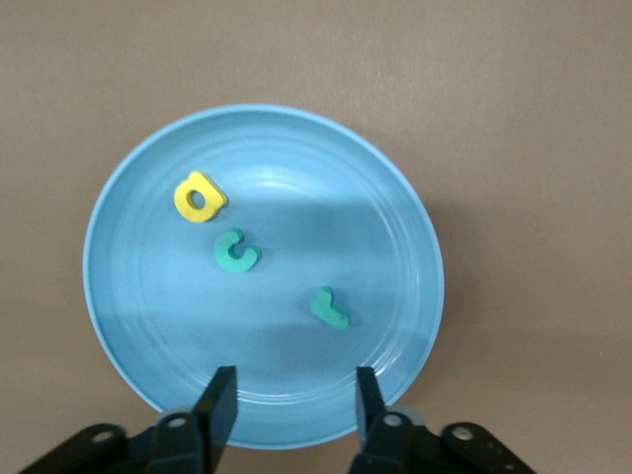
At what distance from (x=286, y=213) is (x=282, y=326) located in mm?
70

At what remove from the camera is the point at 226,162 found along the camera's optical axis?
21.3cm

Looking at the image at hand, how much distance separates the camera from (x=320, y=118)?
187mm

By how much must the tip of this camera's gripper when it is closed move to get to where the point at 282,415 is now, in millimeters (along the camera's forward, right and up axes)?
(76, -12, -47)

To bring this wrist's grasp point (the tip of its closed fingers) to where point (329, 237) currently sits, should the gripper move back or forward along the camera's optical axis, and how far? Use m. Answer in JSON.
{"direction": "forward", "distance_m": 0.057}

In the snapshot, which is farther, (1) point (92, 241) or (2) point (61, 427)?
(2) point (61, 427)

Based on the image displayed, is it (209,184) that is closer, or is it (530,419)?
(209,184)

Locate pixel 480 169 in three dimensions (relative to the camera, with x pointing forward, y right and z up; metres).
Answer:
(0.213, 0.090, 0.040)

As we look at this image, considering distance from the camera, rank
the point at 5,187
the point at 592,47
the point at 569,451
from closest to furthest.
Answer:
the point at 592,47 < the point at 5,187 < the point at 569,451

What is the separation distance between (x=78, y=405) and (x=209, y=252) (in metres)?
0.152

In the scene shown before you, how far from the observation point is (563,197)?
214mm

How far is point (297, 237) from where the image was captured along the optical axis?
0.223m

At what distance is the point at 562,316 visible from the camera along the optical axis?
0.230 meters

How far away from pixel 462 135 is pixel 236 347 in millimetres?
183

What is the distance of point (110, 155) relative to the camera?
8.75 inches

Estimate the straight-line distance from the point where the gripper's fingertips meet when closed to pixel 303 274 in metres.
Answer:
0.077

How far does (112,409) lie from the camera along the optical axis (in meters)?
0.262

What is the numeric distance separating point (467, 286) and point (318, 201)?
0.337 feet

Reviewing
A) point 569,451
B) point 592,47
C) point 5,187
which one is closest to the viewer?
point 592,47

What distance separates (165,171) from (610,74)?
24.2 cm

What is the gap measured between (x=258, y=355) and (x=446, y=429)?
152 millimetres

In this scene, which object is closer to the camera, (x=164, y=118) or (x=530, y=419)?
(x=164, y=118)

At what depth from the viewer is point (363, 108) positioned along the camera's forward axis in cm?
20.9

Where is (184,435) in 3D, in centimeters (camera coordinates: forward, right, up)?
(10.7, -3.8, -5.5)

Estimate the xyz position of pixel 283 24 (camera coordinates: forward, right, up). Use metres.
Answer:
(0.201, -0.019, 0.115)

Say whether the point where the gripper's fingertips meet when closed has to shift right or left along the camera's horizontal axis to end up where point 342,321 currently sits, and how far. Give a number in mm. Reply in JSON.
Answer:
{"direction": "right", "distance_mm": 24}

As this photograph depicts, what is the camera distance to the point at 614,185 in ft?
0.692
